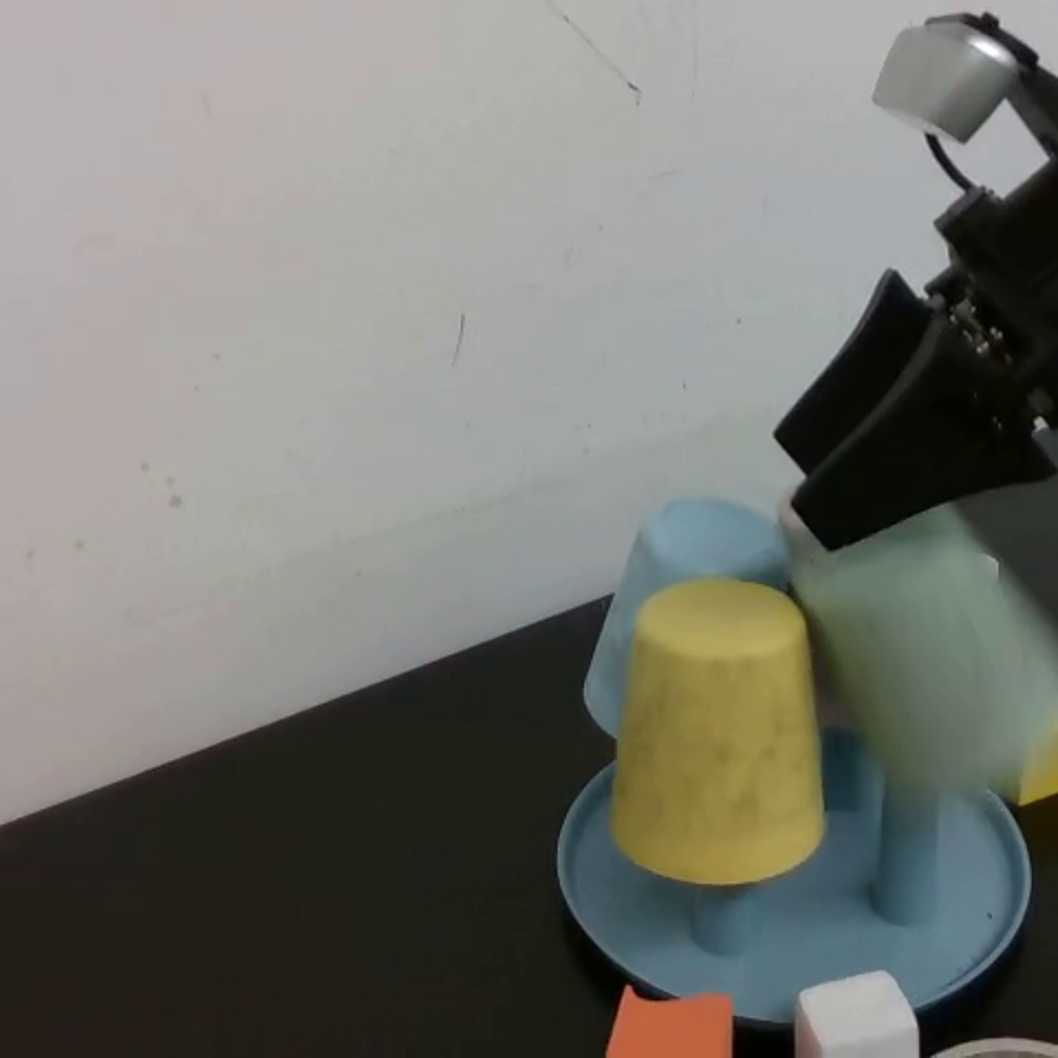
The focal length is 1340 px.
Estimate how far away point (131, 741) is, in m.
0.650
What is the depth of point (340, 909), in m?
0.553
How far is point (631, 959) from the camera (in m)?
0.527
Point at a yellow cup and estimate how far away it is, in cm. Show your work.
Pixel: (717, 787)
Opposite edges: (718, 580), (718, 884)
Span in the image = 884 - 580 = 304 px
True span ~ 10.8 cm
Depth = focal length * true span / span in the image = 1340 * 10.8 / 304 = 47.6 cm
